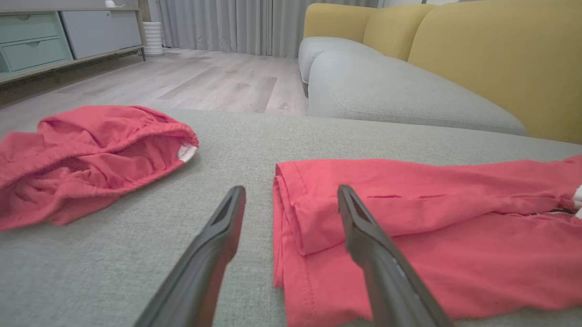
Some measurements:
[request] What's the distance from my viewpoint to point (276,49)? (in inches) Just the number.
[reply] 133.8
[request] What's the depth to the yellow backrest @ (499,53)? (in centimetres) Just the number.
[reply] 79.4
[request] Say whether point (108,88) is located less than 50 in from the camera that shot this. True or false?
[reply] False.
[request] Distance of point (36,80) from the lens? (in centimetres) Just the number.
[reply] 169.0
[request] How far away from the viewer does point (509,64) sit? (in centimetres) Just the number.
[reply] 75.2
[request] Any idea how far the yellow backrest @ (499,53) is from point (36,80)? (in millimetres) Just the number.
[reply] 2822
